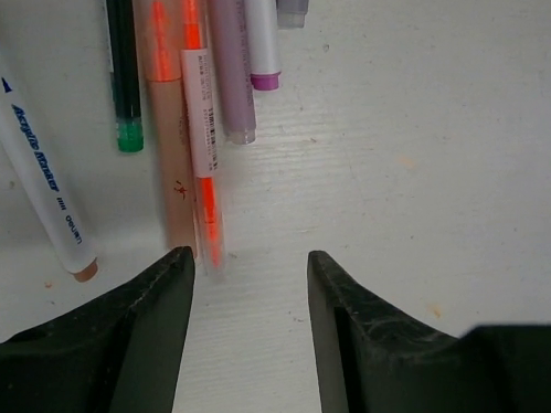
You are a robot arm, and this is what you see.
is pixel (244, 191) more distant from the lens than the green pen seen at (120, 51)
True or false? True.
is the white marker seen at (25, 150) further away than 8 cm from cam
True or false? True.
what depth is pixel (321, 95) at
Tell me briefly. Roughly 18.3 cm.
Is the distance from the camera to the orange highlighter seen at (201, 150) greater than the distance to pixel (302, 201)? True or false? False.
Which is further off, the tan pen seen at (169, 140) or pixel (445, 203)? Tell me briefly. Pixel (445, 203), by depth.
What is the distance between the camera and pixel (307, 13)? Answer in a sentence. Its depth is about 16.7 cm.
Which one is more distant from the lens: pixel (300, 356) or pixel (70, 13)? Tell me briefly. Farther: pixel (300, 356)
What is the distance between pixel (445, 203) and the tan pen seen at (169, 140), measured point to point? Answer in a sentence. It's about 14.7 cm.
